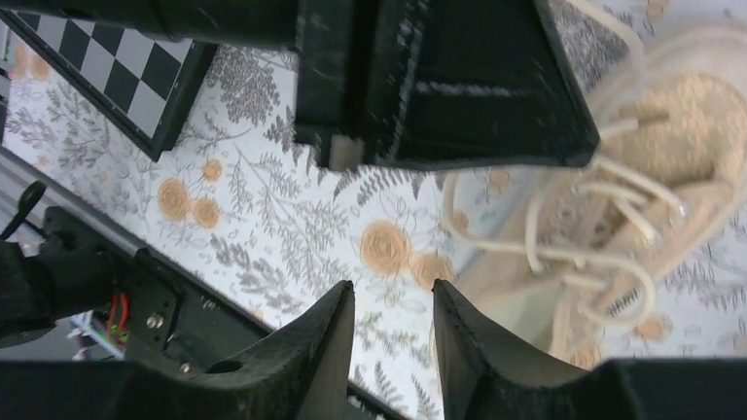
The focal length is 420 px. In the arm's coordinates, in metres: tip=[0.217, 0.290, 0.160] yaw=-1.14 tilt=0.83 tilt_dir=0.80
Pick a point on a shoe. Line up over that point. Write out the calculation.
Shoe: at (616, 218)
Spot straight below the gripper: (476, 241)
Gap right in the image ≈ 0.079 m
Gap up in the image ≈ 0.022 m
Image right, in the arm's axes = (cos(yaw), sin(yaw)) = (cos(-1.14), sin(-1.14)) = (0.418, -0.909)
Image up, in the arm's axes = (-sin(yaw), cos(yaw)) = (0.909, 0.418)
Move = gap right * image right + gap up * image up = 0.079 * (0.418, -0.909) + 0.022 * (0.909, 0.418) = (0.053, -0.063) m
New position = tip + move = (0.217, 0.290) + (0.053, -0.063) = (0.270, 0.227) m
Distance to move = sqrt(0.053^2 + (-0.063)^2) = 0.082 m
Lined up before the move (within 0.02 m)? 0.082 >= 0.02, so no
